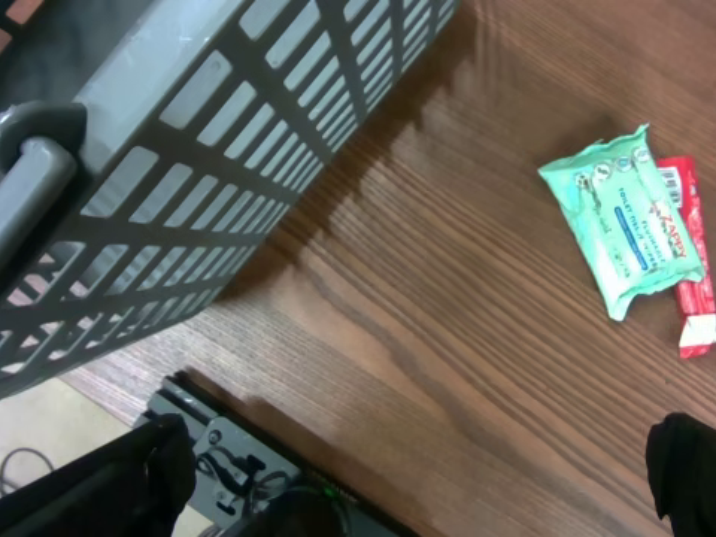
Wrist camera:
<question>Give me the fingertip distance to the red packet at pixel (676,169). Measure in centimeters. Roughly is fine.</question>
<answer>I'd put it at 35 centimeters.</answer>
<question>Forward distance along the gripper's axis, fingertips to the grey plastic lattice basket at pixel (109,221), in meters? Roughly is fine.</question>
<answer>0.07 meters along the approach axis.</answer>
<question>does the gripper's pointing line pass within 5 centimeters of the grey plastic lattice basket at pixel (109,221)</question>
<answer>no</answer>
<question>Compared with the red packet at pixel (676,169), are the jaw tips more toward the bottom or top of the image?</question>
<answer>The jaw tips are closer to the bottom edge than the red packet at pixel (676,169).</answer>
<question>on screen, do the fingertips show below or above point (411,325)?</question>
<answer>The fingertips appear below point (411,325) in the camera image.</answer>
